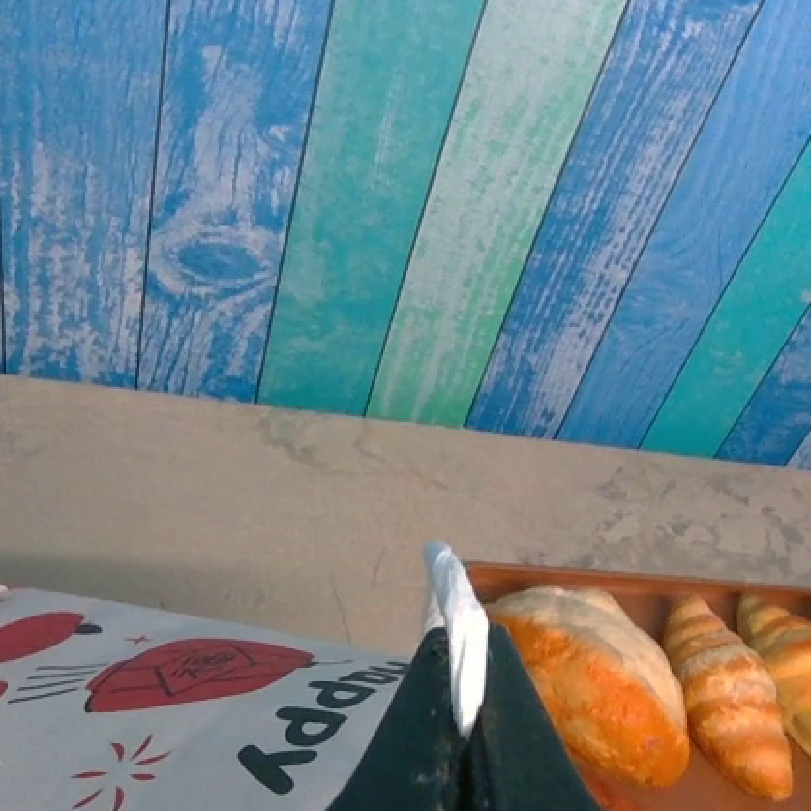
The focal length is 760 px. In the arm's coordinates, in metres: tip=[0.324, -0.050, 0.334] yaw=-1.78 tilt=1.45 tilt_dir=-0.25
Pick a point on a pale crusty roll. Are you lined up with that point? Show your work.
Pale crusty roll: at (734, 711)
Going straight down, the gripper lands at: (465, 665)
Gap right in the image: about 0.261 m
Gap up in the image: about 0.217 m (measured in the arm's xy plane; from this camera angle, the point appears below the landing spot)
Image right, in the arm's axes = (cos(yaw), sin(yaw)) = (cos(-1.78), sin(-1.78)) = (-0.208, -0.978)
Image up, in the arm's axes = (-sin(yaw), cos(yaw)) = (0.978, -0.208)
Move = gap right * image right + gap up * image up = 0.261 * (-0.208, -0.978) + 0.217 * (0.978, -0.208) = (0.158, -0.300) m
Goal = tip + move = (0.324, -0.050) + (0.158, -0.300) = (0.482, -0.350) m
Length of the move = sqrt(0.158^2 + (-0.300)^2) = 0.339 m
Lined up (within 0.02 m)? 0.339 >= 0.02, so no
